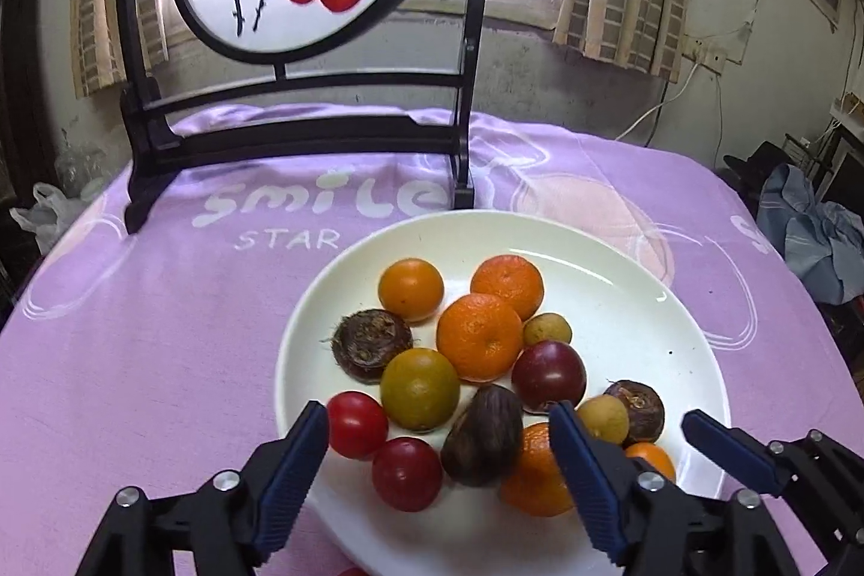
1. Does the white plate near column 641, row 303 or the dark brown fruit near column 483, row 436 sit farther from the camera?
white plate
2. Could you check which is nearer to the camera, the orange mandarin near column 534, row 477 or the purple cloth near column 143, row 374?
orange mandarin
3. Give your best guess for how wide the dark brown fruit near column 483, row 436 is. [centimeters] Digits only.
2.9
